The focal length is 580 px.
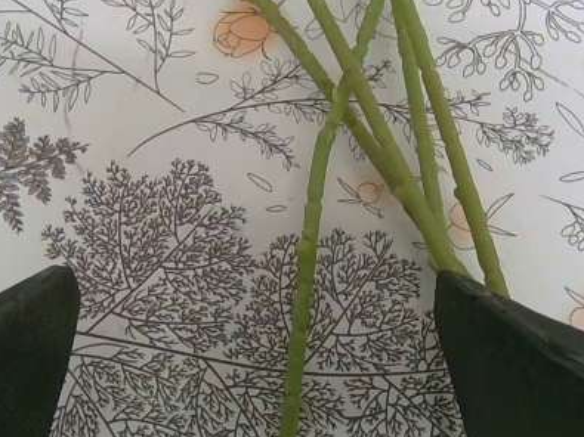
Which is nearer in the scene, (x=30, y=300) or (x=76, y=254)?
(x=30, y=300)

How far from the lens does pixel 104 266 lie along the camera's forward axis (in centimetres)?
17.0

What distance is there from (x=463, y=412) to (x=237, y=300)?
69 mm

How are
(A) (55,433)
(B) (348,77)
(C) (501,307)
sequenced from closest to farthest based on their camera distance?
(C) (501,307) → (A) (55,433) → (B) (348,77)

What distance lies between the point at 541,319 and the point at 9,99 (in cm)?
16.4

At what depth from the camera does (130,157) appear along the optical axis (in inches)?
7.00

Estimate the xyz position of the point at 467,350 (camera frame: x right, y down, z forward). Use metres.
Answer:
(0.037, 0.028, 0.127)

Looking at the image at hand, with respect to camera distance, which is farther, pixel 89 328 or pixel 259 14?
pixel 259 14

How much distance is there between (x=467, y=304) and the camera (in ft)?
0.415

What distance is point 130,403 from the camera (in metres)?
0.161

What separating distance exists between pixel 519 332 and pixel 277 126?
10.4 centimetres

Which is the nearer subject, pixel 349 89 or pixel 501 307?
pixel 501 307

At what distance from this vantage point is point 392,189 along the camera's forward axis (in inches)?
7.06

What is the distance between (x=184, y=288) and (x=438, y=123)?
0.094m

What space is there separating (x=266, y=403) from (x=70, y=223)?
79 millimetres

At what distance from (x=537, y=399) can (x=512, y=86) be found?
0.122 metres

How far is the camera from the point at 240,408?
163 mm

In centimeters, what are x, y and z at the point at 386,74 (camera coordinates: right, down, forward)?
(3.0, -4.7, 18.9)

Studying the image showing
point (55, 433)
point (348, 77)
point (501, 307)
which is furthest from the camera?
point (348, 77)

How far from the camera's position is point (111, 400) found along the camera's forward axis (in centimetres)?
16.1

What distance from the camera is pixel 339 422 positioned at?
16.3cm

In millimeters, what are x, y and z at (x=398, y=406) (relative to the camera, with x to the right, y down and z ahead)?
(30, 53, 165)

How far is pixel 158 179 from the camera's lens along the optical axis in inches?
6.95
